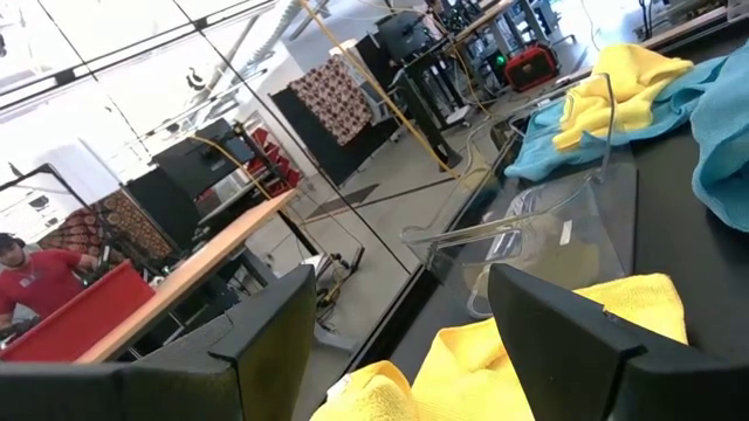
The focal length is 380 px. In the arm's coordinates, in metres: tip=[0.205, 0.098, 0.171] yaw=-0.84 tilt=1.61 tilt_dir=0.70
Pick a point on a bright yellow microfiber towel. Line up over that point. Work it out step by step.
Bright yellow microfiber towel: at (466, 390)
Spot straight below the gripper: below the image
Error right in the image: about -0.036 m
Error up in the image: about 0.109 m
Image right, in the arm's axes = (cos(yaw), sin(yaw)) = (cos(-0.84), sin(-0.84)) = (0.667, -0.745)
Image up, in the arm's axes = (-sin(yaw), cos(yaw)) = (0.745, 0.667)
Move = error right * image right + error up * image up = -0.036 * (0.667, -0.745) + 0.109 * (0.745, 0.667) = (0.057, 0.100) m
New position = tip + move = (0.205, 0.098) + (0.057, 0.100) = (0.262, 0.198) m
Length of the move = sqrt(0.057^2 + 0.100^2) = 0.115 m
Lined up already (within 0.02 m)? 0.115 >= 0.02, so no
